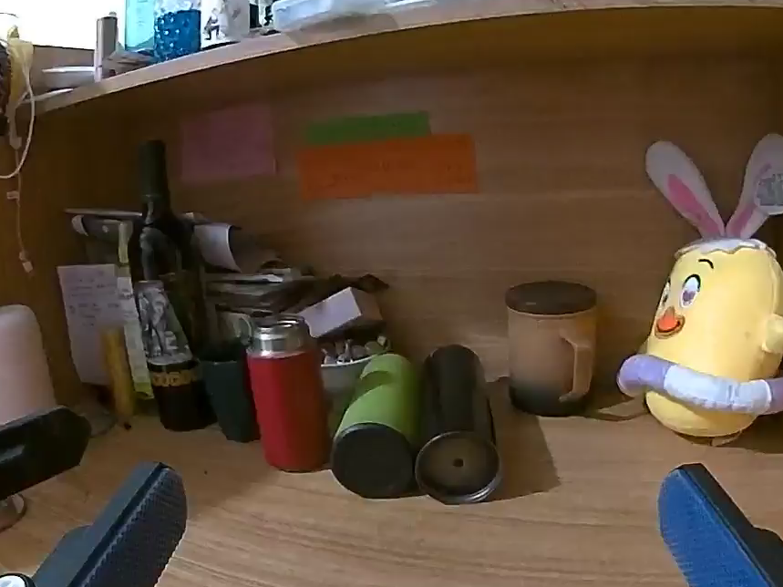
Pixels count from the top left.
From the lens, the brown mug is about 503 millimetres away.
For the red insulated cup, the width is 59 millimetres.
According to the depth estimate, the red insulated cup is 442 millimetres from the camera.
